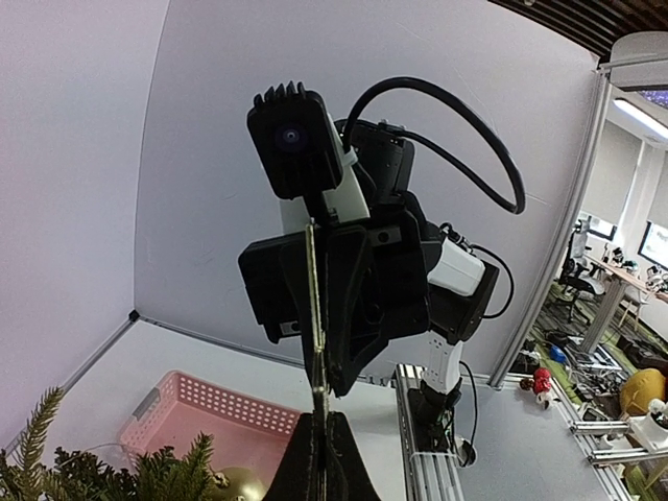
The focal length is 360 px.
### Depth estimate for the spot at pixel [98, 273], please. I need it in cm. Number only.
68.7

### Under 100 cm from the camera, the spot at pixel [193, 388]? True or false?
True

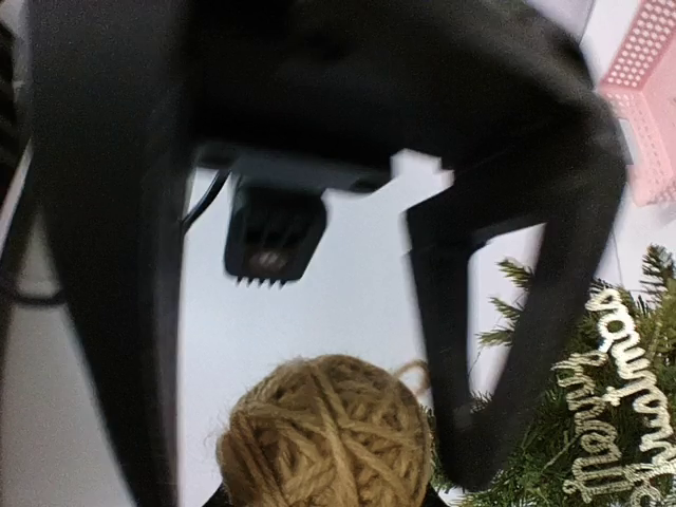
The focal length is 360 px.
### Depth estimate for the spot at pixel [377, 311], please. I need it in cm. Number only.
62.1

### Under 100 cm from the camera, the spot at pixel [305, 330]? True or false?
True

